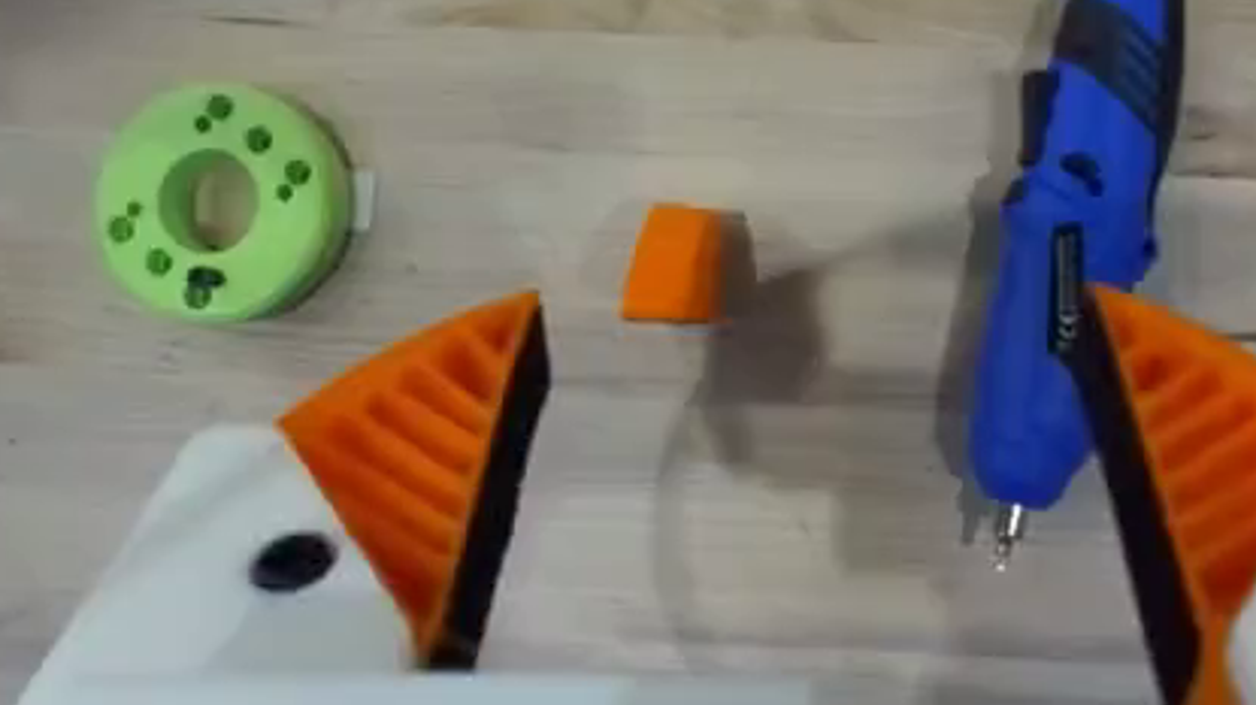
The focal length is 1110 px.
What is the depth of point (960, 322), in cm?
41.3
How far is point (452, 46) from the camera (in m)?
0.42
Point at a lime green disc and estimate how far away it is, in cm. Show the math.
Position in the image: (213, 128)
Edges: (95, 204), (349, 204)
Size in the image = 349 - 95 = 254 px
True size ≈ 9.2 cm
Distance from the camera = focal length * true size / size in the image = 1110 * 9.2 / 254 = 40.2 cm
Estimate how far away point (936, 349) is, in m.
0.41
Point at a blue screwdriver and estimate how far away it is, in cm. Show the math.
Position in the image: (1100, 101)
Edges: (1003, 238), (1152, 262)
Size in the image = sqrt((1152 - 1003)^2 + (262 - 238)^2) = 151 px
True size ≈ 5.3 cm
Distance from the camera = focal length * true size / size in the image = 1110 * 5.3 / 151 = 39.0 cm
